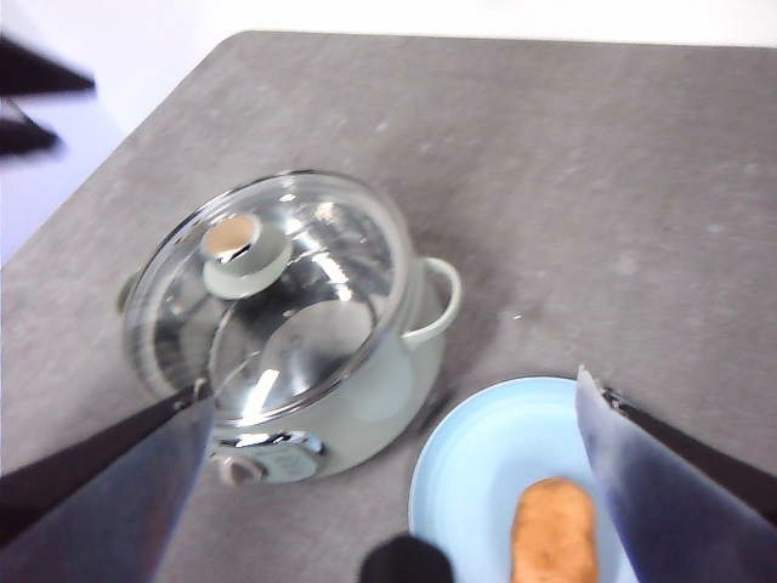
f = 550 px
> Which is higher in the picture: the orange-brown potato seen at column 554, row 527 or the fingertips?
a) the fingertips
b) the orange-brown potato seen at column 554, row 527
a
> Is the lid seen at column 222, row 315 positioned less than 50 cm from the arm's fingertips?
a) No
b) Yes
b
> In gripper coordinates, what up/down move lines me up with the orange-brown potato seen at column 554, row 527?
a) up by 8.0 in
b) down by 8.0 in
b
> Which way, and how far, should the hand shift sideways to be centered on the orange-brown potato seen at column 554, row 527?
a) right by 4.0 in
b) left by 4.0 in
a
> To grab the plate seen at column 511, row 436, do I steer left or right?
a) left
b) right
b
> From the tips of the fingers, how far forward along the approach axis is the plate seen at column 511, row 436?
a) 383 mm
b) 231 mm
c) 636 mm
b
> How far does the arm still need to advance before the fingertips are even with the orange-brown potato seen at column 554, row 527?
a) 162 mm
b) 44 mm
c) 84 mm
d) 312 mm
a
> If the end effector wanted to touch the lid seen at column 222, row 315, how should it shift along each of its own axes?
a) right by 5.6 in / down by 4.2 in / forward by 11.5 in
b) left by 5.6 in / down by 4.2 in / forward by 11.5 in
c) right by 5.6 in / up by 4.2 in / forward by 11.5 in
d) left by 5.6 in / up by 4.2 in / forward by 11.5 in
b
